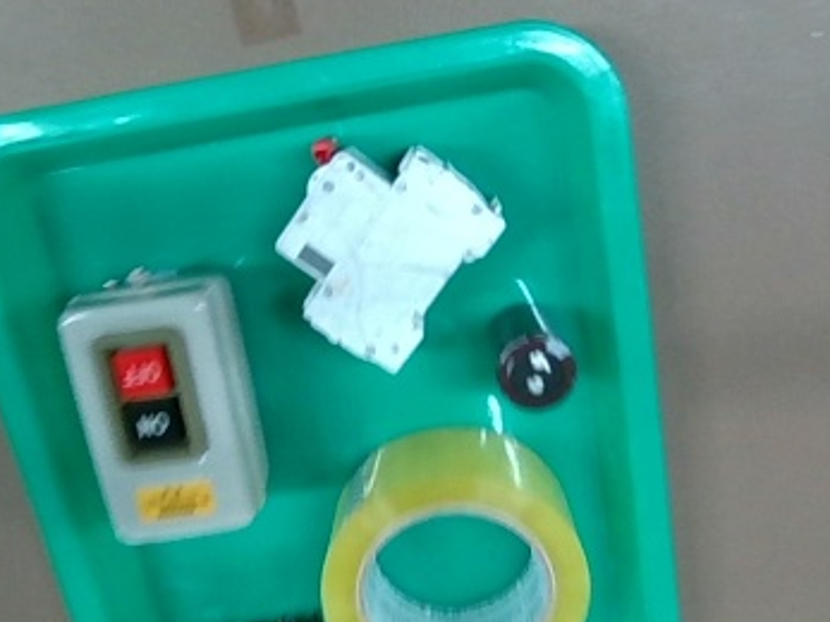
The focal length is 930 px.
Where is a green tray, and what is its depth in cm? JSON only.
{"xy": [10, 422], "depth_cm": 37.0}
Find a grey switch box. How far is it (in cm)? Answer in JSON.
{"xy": [159, 405], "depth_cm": 34.7}
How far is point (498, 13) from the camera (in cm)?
35.2
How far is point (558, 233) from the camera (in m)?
0.381
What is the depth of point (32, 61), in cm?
35.5
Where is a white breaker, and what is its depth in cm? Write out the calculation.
Location: (386, 252)
Endpoints: (313, 329), (440, 161)
Size in the image = sqrt((440 - 313)^2 + (329 - 161)^2) = 211 px
Real size ≈ 7.9 cm
Depth = focal length * real size / size in the image = 930 * 7.9 / 211 = 34.8 cm
